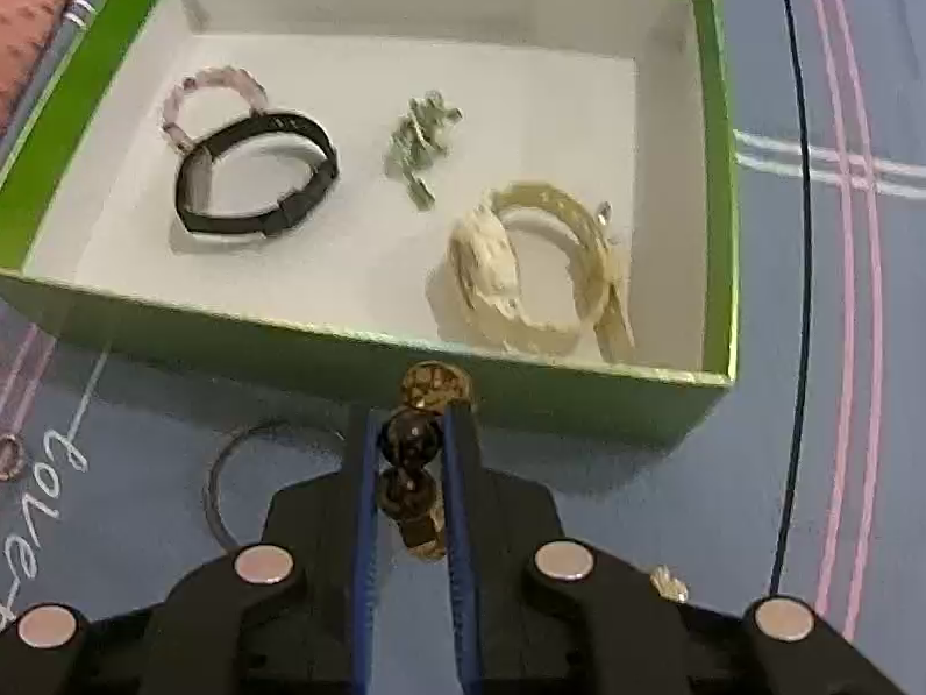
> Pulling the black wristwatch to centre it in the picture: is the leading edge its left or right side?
right
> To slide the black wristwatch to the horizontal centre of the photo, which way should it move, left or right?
right
